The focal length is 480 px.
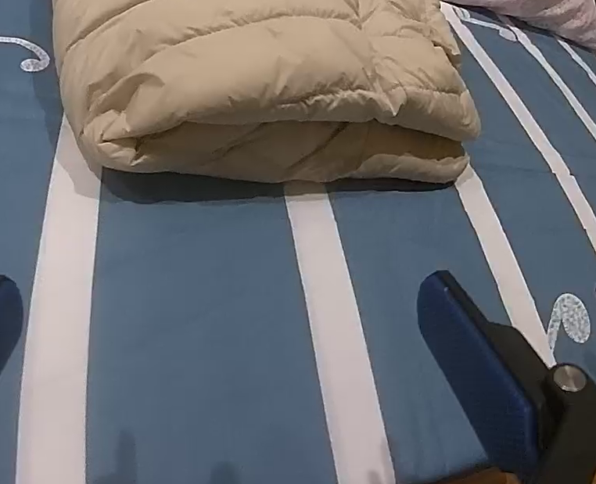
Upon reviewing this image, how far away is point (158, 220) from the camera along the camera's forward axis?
240 millimetres

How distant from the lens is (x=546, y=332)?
0.278m

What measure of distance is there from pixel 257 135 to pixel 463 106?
140mm

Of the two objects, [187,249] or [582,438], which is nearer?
[582,438]

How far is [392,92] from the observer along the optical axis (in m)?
0.258

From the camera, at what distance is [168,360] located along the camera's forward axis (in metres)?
0.202

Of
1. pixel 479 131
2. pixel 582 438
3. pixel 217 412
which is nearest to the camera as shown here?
pixel 582 438

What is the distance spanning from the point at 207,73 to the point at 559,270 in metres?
0.276

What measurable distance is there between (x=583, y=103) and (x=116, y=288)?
570 millimetres

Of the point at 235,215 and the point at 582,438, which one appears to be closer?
the point at 582,438

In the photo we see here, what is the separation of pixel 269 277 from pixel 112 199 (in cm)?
9.1

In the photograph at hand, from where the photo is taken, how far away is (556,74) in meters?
0.538

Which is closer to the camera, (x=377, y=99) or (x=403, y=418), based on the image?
(x=403, y=418)

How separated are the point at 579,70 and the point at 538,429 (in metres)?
0.687

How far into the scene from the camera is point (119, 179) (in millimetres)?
246

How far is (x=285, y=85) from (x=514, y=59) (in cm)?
42.8

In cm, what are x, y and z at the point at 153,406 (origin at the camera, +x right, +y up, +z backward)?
(-5.7, -7.2, -18.8)

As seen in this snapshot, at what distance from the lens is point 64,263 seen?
8.23 inches

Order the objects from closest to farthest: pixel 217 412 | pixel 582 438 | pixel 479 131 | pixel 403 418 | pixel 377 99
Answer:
pixel 582 438, pixel 217 412, pixel 403 418, pixel 377 99, pixel 479 131

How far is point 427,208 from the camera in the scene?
1.011 ft

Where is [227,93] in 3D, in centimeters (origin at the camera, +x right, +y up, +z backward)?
(-3.2, 6.8, -21.1)

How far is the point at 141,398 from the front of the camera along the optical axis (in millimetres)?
188

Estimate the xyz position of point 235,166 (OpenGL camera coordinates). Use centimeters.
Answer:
(-3.3, 4.0, -25.6)
